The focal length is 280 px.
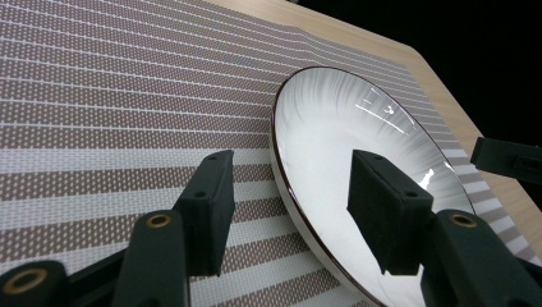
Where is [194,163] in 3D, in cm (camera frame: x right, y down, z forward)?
(-4.2, 0.5, 15.3)

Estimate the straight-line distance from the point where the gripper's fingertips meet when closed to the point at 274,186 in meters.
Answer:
0.061

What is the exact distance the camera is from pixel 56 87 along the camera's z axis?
5.35 inches

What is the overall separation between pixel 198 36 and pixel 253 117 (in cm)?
7.9

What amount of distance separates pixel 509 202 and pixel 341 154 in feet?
0.923

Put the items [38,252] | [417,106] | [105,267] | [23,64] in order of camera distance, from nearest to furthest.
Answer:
[105,267] < [38,252] < [23,64] < [417,106]

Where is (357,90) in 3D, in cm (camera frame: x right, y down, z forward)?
(7.3, -5.4, 23.6)

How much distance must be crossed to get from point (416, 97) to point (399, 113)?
16.2 centimetres

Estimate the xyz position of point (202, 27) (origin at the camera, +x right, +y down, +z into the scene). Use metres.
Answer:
(-0.055, -0.101, 0.221)

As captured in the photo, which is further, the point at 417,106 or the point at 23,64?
the point at 417,106

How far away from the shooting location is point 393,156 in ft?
0.793

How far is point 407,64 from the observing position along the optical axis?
43.5 centimetres

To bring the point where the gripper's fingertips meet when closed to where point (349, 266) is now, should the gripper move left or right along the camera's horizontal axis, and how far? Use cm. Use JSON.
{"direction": "right", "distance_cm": 3.7}

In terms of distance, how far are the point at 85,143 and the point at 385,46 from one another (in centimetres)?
42.9

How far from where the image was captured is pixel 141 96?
0.158m

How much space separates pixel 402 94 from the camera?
14.12 inches

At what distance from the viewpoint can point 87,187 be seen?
0.394ft

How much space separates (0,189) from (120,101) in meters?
0.065

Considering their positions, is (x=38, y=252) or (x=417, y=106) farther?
(x=417, y=106)

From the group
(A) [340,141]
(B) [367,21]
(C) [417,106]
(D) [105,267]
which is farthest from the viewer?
(B) [367,21]

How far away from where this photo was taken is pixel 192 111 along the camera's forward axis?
6.73 inches

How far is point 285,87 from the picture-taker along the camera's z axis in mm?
176

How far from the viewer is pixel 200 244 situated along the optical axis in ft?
0.235

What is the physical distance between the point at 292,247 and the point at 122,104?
0.400ft

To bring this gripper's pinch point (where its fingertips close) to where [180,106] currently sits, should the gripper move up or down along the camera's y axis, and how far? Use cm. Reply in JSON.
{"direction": "up", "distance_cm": 3.6}

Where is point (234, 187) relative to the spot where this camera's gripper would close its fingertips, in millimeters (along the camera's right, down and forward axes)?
(-30, 12, 44)

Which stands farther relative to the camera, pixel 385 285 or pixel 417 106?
pixel 417 106
